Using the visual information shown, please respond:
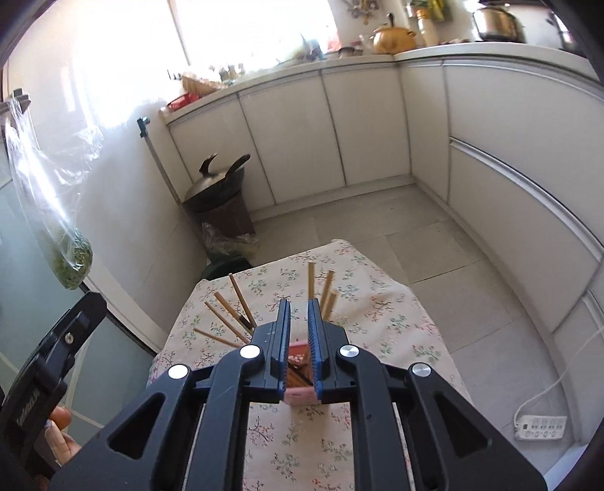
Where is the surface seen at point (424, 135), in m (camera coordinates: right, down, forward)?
(0.595, -0.540, 0.884)

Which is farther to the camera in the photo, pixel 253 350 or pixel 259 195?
pixel 259 195

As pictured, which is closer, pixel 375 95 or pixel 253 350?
pixel 253 350

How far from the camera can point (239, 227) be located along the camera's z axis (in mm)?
1091

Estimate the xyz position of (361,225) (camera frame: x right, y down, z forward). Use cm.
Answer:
(30.6, -11.9, 109.7)

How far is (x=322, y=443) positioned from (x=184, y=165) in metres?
1.288

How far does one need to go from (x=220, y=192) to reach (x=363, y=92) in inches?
32.60

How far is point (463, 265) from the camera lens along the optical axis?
73.0 cm

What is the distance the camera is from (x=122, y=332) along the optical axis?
1.382 ft

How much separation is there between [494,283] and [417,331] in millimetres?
561

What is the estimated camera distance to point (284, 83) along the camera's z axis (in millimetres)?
878

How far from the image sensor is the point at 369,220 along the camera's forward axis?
1.110m

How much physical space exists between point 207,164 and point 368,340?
0.913m

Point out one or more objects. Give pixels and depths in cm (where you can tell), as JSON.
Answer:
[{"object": "holder", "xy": [300, 395], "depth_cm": 27.9}, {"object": "power strip", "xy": [542, 429]}]

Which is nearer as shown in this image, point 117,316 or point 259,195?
point 117,316

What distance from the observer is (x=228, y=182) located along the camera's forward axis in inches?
35.17

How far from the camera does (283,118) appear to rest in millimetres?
987

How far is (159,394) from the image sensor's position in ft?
0.175
